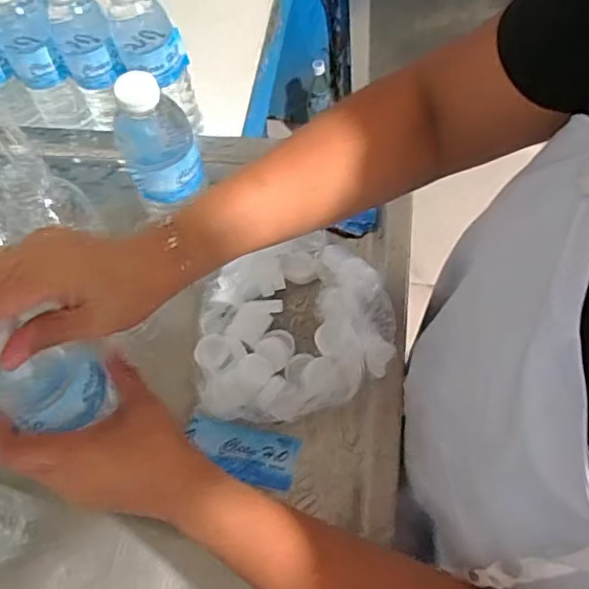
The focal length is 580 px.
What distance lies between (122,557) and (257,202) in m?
0.30

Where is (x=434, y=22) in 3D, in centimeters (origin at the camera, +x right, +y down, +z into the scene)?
(50.5, -97.9, 208.0)

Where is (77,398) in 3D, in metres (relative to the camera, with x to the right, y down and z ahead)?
(-0.143, 0.069, 0.394)

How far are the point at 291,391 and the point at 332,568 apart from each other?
173 millimetres

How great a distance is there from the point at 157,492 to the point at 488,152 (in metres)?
0.32

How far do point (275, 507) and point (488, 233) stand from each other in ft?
0.72

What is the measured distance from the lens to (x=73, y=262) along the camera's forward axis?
32.9cm

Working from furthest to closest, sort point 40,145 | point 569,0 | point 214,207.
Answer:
point 40,145 → point 214,207 → point 569,0

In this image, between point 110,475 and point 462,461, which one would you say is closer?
point 462,461

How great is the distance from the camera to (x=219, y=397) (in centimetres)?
50.8

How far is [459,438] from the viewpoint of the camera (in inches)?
12.77

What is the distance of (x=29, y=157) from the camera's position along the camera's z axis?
2.138ft

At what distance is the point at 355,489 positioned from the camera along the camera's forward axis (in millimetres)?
479

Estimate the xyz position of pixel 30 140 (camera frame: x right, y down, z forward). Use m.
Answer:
(-0.294, -0.172, 0.665)

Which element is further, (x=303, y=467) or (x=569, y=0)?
(x=303, y=467)

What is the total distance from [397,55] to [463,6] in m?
0.29

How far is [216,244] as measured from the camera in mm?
376

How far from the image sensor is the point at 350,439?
50.0cm

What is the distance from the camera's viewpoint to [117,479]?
0.38m

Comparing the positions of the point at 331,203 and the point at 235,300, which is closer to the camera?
the point at 331,203

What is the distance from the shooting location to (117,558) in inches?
18.44

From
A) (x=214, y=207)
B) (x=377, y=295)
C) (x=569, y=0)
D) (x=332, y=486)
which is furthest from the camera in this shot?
(x=377, y=295)

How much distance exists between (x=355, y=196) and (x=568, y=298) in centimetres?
19.6
